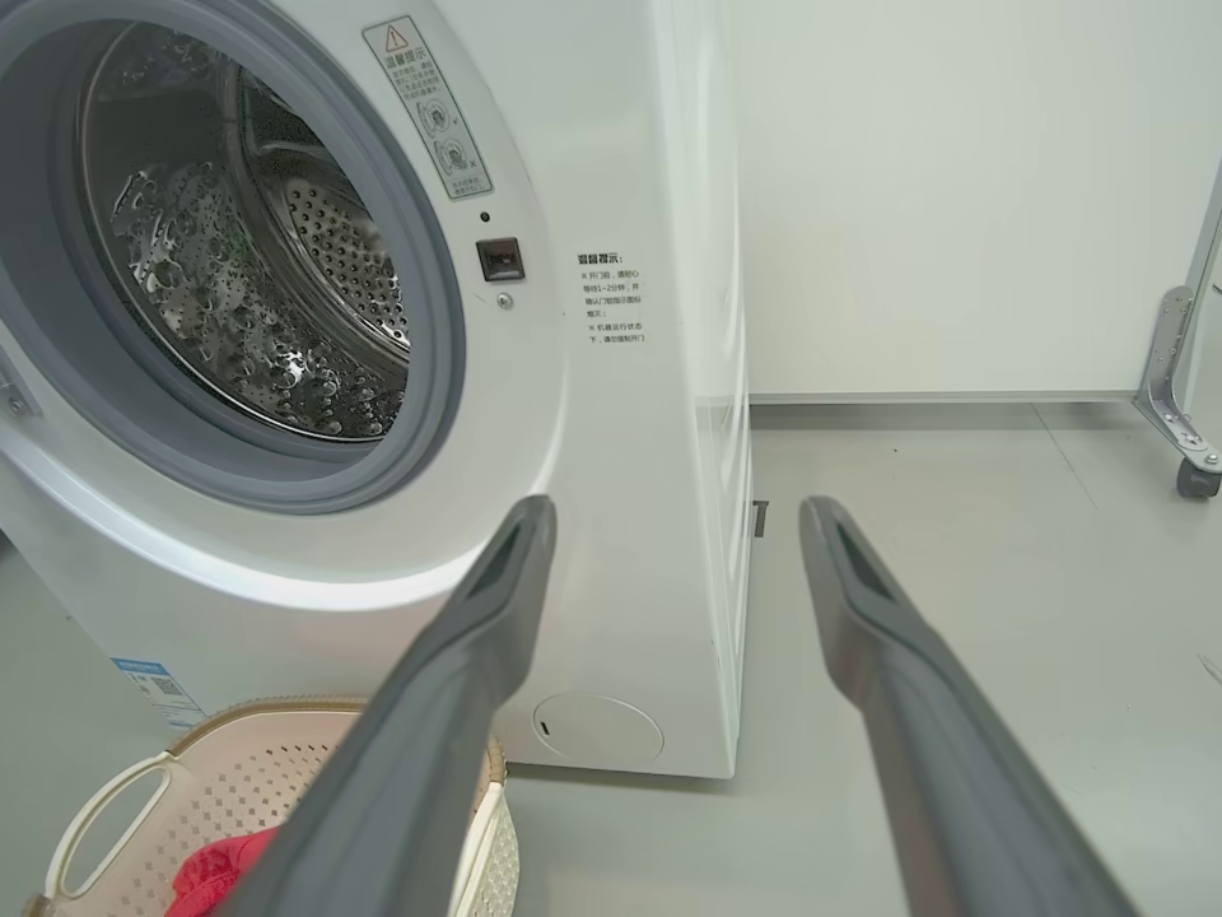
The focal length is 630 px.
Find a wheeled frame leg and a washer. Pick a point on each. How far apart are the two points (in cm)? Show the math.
Wheeled frame leg: pixel (1204, 462), depth ≈ 73.5 cm
Washer: pixel (322, 301), depth ≈ 73.9 cm
Difference in the image plane ≈ 108.0 cm
Depth difference = 73.9 − 73.5 = 0.4 cm
Total distance = √(difference in the image plane² + depth difference²) = √(108.0² + 0.4²) = 108.0 cm
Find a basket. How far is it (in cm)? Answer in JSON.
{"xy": [242, 762], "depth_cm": 48.4}
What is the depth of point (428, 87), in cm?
26.5
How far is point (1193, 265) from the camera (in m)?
0.732
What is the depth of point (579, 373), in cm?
31.2
